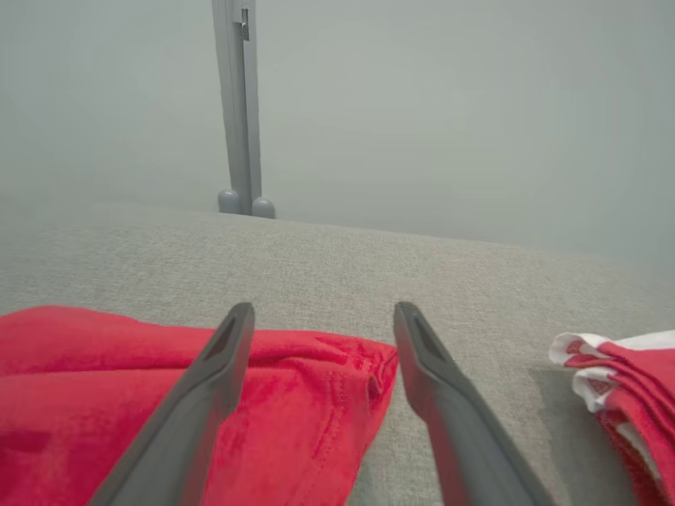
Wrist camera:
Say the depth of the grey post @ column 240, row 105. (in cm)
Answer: Around 55.1 centimetres.
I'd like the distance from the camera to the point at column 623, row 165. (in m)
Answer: Its depth is about 0.539 metres.
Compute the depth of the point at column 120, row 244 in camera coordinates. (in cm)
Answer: The camera is 24.3 centimetres from the point at column 120, row 244.
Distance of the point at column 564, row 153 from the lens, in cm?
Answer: 53.7 centimetres or so.
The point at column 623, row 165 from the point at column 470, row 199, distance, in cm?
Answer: I get 22.0 centimetres.
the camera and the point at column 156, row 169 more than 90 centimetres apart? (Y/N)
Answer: N.
